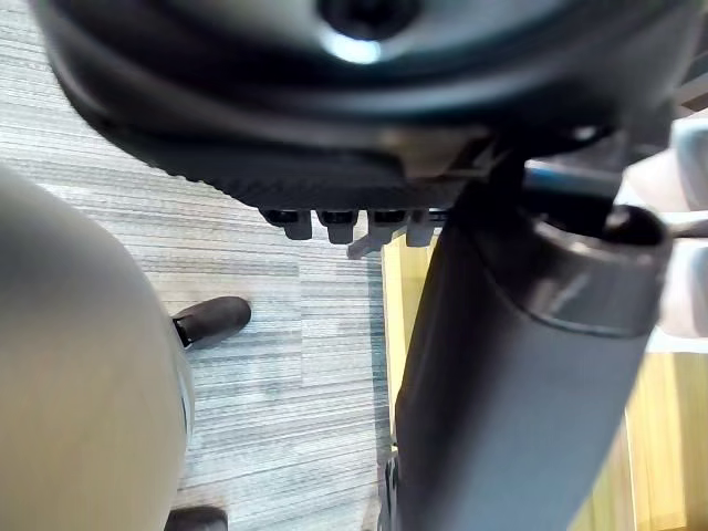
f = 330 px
farther from camera: point (558, 154) than point (422, 199)? (yes/no) Answer: no
From this vantage point, how far off is point (613, 306)? I need it in centimetres. No need to be exact. Answer: 4 centimeters
Looking at this photo, what's the depth of point (412, 417)? I need it in centimetres. No need to be exact. Answer: 6 centimeters
